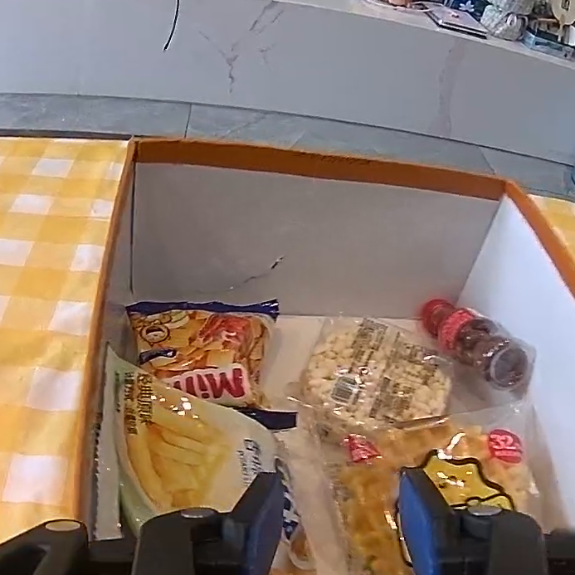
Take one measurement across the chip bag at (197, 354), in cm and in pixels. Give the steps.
Actual size ≈ 6.4 cm
Opposite edges: (138, 356), (265, 353)
Size in the image = sqrt((265 - 138)^2 + (356 - 353)^2) = 127 px
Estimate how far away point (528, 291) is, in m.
0.314
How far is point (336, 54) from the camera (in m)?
1.390
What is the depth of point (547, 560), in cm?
8.3
